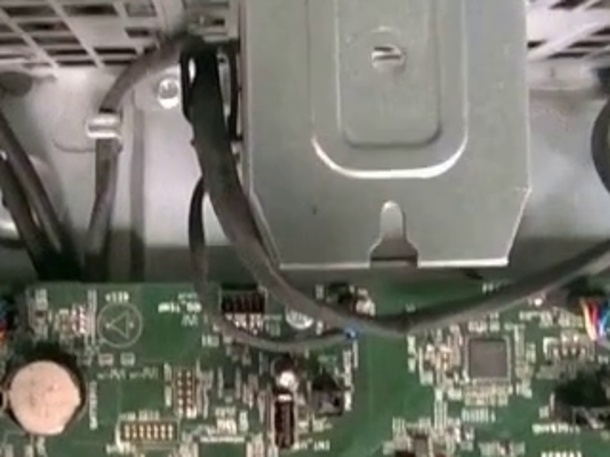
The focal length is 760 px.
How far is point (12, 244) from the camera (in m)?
0.229
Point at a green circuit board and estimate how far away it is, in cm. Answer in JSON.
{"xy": [460, 433], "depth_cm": 20.9}
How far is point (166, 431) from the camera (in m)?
0.211
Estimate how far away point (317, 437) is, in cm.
21.0
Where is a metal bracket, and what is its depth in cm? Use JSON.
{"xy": [387, 138], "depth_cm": 13.0}
